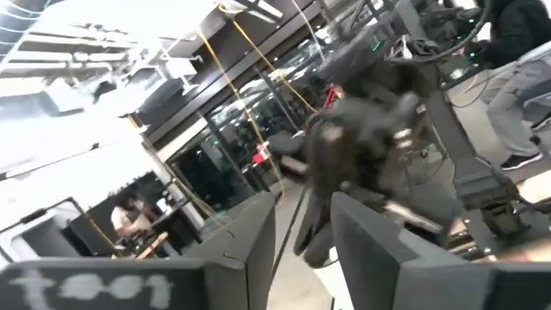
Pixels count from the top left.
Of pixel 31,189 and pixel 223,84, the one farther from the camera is pixel 223,84.
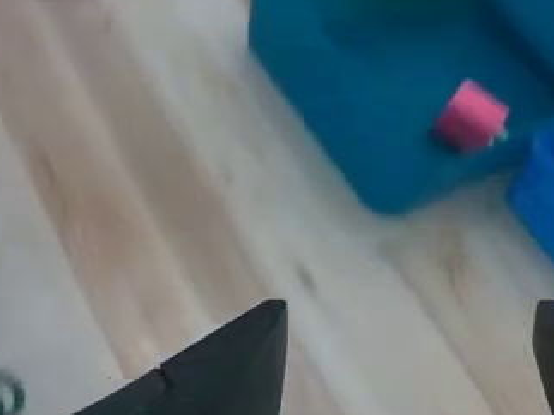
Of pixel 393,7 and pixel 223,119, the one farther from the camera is pixel 393,7.
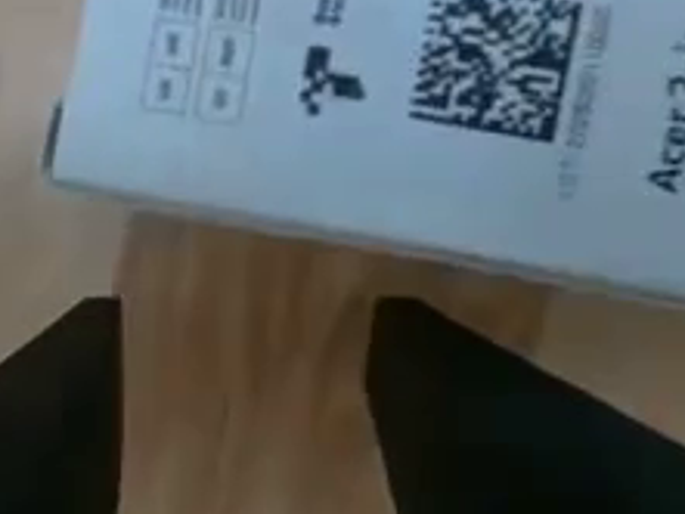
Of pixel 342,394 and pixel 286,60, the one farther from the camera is pixel 342,394.
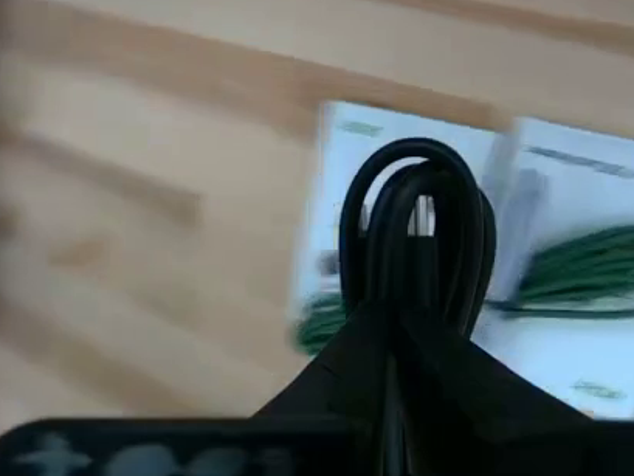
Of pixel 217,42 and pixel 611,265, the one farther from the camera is pixel 217,42.
